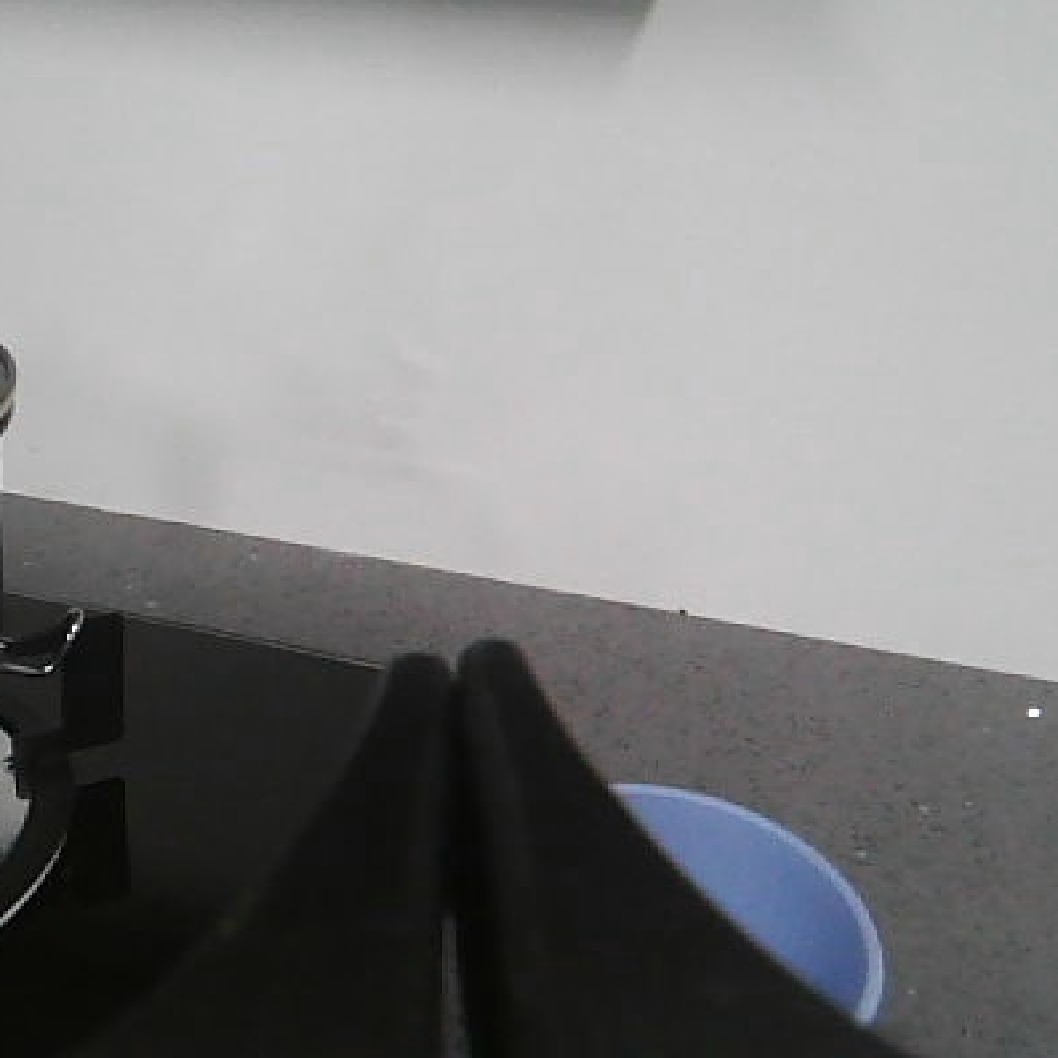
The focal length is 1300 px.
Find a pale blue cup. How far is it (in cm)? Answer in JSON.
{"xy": [750, 864], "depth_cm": 28.5}
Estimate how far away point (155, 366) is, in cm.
63.1
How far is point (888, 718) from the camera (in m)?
0.517
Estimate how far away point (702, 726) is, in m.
0.504
